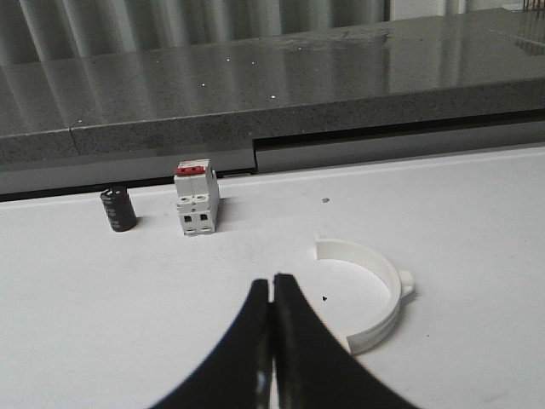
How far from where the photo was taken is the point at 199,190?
1.515 ft

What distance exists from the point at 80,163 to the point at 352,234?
380mm

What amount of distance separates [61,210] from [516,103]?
599mm

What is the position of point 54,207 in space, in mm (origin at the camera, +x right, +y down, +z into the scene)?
(-292, 17, 573)

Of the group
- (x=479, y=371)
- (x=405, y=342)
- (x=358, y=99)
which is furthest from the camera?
(x=358, y=99)

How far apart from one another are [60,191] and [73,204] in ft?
0.157

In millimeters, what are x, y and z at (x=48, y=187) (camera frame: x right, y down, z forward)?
(-316, -11, 603)

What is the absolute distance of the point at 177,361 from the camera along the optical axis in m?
0.323

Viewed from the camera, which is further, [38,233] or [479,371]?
[38,233]

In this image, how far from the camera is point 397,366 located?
0.297 m

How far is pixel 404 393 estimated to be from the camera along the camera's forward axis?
0.279 meters

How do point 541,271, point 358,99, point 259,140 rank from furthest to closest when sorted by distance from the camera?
point 259,140 > point 358,99 > point 541,271

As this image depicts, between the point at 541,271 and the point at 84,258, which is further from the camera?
the point at 84,258

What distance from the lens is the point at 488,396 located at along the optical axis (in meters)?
0.271

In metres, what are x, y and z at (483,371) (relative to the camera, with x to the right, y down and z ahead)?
(0.145, 0.120, 0.286)

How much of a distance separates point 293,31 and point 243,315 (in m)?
1.004

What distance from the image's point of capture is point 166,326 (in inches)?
14.02

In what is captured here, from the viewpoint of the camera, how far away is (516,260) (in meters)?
0.381

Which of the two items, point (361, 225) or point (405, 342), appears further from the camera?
point (361, 225)

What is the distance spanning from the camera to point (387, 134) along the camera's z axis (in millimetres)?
569

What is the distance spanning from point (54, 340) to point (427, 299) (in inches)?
12.40

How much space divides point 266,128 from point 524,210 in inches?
11.93

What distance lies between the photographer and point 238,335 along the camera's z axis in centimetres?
8.3
